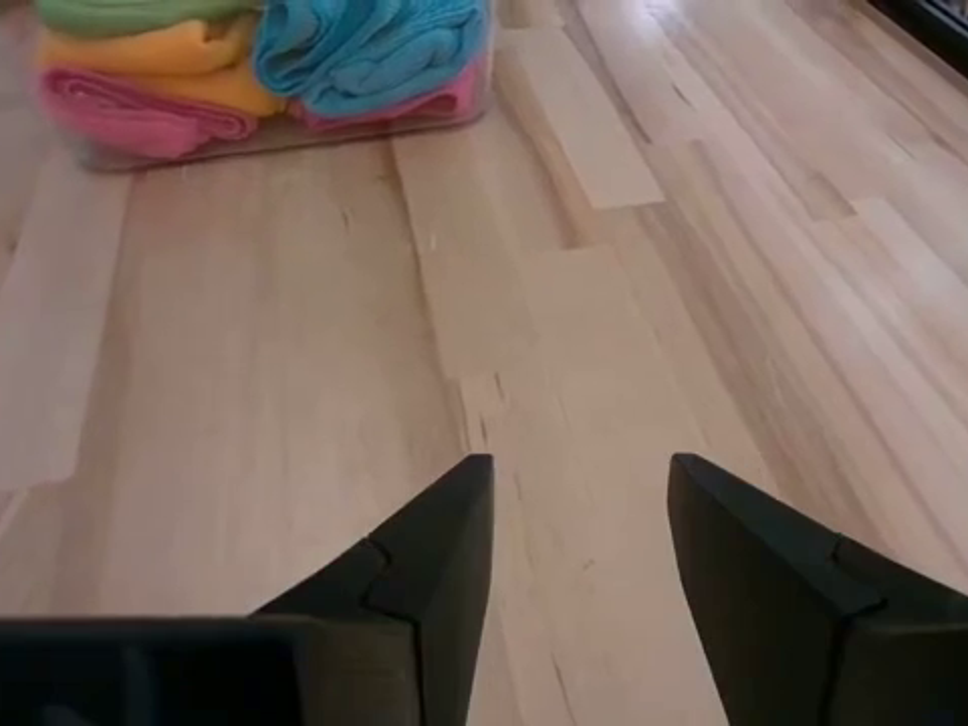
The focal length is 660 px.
If you ran np.flipud on the photo, which side would the cloth at (200, 47) appear on, right or left? left
Which way, left or right, should you tell someone standing behind the camera and facing the same way to turn so the cloth at (200, 47) is straight ahead? left
